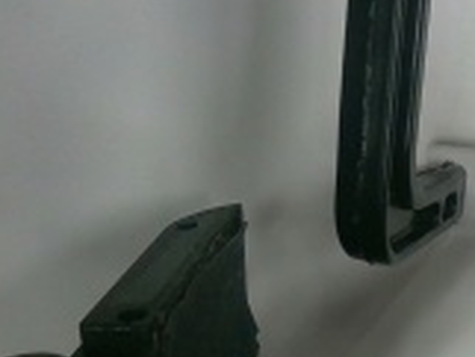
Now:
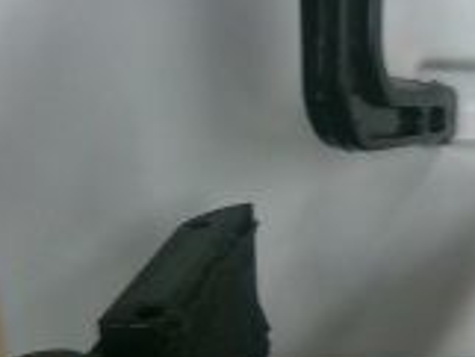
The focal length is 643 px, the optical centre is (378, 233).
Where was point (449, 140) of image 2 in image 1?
[457, 220]
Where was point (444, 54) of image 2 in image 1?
[456, 134]
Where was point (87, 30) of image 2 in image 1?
[80, 85]
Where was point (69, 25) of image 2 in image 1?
[61, 78]
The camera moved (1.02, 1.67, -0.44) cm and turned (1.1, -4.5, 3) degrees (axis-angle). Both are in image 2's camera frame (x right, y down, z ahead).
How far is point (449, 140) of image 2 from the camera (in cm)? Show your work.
In image 1: (457, 220)
Lens distortion: small
Corrected for the turn = (457, 220) rotated by (-1.1, 4.5, -3) degrees = (508, 227)
Parallax in y = 227 - 140 = 87 px
Pixels from centre = 227 - 233 = -6 px
Depth = (focal length * move down - pixels from centre * move ahead) / parallax = (643 * 1.67 - (-6) * (-0.44)) / 87 = (1073.81 - 2.64) / 87 = 1071.17 / 87 = 12.3 cm
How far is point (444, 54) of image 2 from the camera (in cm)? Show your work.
In image 1: (456, 134)
Lens distortion: small
Corrected for the turn = (456, 134) rotated by (-1.1, 4.5, -3) degrees = (502, 140)
Parallax in y = 140 - 54 = 86 px
Pixels from centre = 140 - 233 = -93 px
Depth = (focal length * move down - pixels from centre * move ahead) / parallax = (643 * 1.67 - (-93) * (-0.44)) / 86 = (1073.81 - 40.92) / 86 = 1032.89 / 86 = 12.0 cm
